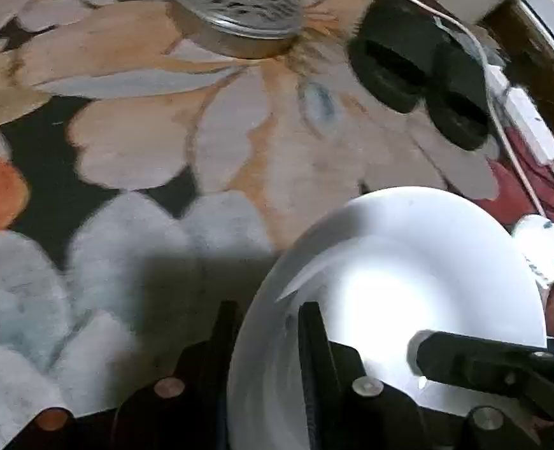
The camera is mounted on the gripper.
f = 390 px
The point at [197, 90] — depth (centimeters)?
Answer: 30.4 cm
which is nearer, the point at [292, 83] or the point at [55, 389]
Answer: The point at [55, 389]
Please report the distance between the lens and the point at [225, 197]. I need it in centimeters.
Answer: 27.4 cm
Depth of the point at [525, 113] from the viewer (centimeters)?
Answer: 50.9 cm
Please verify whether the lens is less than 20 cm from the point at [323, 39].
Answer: No
